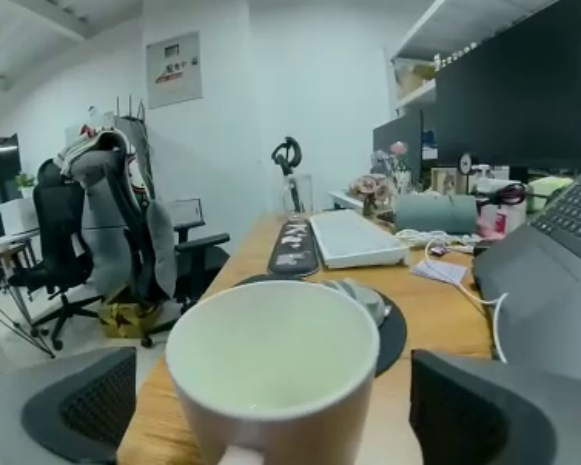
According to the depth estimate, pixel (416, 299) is 27.4 cm from the camera.
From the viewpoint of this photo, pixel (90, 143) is 76.3 cm away.
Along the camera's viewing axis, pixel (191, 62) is 150.0 cm out.
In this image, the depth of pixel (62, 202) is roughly 108.3 cm.
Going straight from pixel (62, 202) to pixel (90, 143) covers 69.8 cm.
